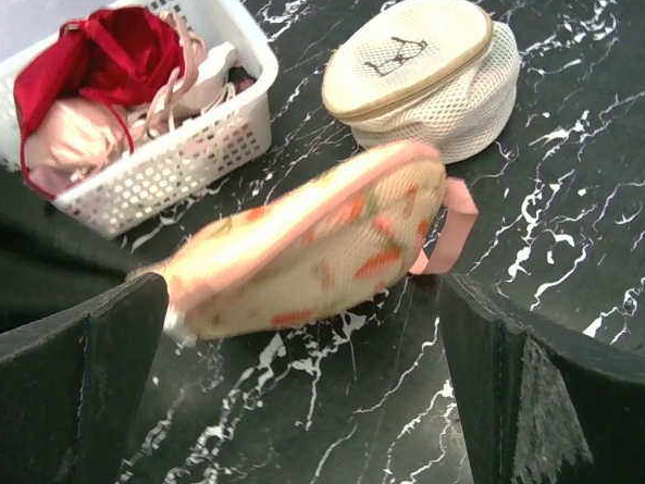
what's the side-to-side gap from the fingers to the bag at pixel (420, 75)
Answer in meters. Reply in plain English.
I'd say 0.084 metres to the right.
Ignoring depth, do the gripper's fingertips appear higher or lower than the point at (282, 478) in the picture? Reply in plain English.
The gripper's fingertips are higher in the picture.
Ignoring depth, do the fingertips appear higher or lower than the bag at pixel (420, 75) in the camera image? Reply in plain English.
The fingertips are lower in the camera image.
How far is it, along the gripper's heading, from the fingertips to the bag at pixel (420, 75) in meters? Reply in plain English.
That'd be 0.236 metres.
